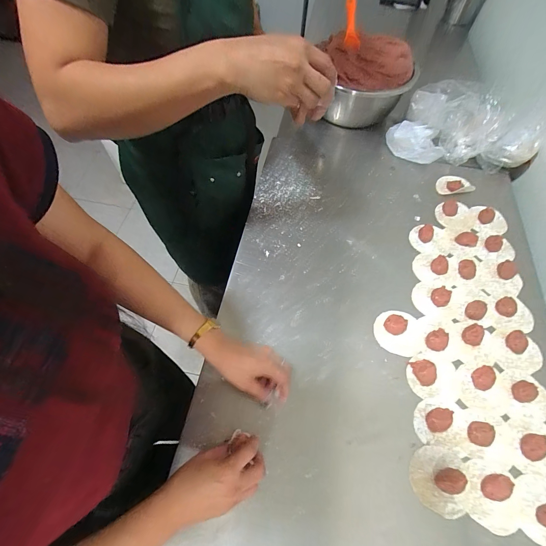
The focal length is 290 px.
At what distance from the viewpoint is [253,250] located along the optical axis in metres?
0.604

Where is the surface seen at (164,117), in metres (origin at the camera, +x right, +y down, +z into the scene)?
(-0.135, -0.193, 0.365)

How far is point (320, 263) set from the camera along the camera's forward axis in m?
0.596

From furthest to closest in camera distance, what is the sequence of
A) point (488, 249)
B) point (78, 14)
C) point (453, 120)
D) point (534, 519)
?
point (453, 120) > point (488, 249) > point (534, 519) > point (78, 14)

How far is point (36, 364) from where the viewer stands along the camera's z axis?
16.2cm

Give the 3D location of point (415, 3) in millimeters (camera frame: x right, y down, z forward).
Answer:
(503, -950, 1036)

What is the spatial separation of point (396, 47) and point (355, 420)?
2.794 ft

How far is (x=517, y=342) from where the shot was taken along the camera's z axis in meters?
0.514

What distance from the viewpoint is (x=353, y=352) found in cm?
50.9

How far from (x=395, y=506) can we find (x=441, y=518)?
0.201ft

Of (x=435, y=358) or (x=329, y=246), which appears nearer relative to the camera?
(x=435, y=358)

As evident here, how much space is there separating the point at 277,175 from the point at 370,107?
288 mm

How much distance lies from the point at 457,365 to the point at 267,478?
0.358m

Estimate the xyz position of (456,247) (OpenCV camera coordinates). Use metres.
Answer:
(0.380, -0.053, 0.611)

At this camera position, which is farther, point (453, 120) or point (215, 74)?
point (453, 120)

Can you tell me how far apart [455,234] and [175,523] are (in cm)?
68.5

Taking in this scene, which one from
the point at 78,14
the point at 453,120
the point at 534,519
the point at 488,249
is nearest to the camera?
the point at 78,14

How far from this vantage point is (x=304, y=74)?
0.359 m

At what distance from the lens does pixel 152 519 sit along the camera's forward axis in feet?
1.021

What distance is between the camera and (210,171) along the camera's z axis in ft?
1.998

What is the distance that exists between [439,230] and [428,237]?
0.035m

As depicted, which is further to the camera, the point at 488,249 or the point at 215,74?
the point at 488,249

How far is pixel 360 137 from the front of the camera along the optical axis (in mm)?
795
